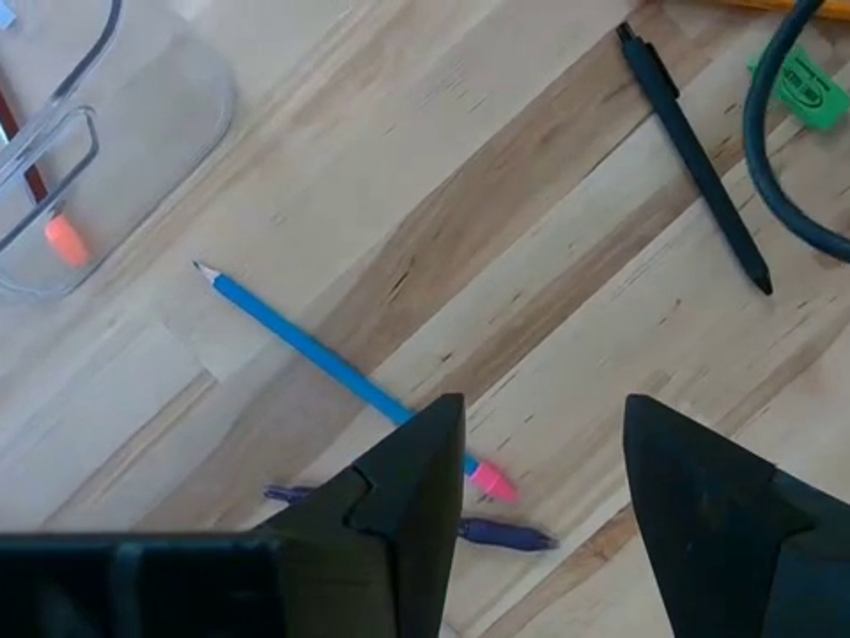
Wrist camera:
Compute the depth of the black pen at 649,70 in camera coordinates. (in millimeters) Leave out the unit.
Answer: 271
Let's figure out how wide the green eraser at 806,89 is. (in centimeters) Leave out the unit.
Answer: 2.3
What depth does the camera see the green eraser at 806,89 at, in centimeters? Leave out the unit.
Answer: 27.4
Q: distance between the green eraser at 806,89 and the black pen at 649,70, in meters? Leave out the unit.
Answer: 0.078
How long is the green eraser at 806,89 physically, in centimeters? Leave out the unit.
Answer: 3.7
